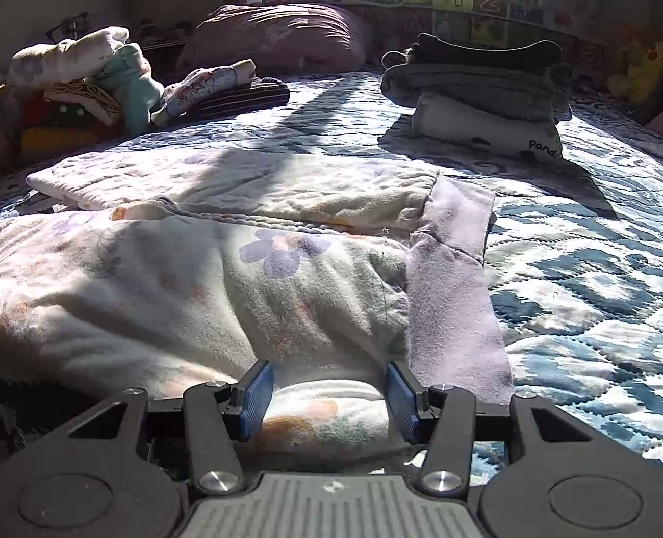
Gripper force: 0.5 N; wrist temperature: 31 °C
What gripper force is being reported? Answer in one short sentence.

The gripper force is 0.5 N.

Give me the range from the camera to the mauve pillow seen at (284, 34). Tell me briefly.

1146mm.

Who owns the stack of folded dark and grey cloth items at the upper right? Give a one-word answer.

Unknown

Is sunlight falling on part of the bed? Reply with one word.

Yes

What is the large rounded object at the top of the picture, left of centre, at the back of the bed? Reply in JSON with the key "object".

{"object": "pillow"}

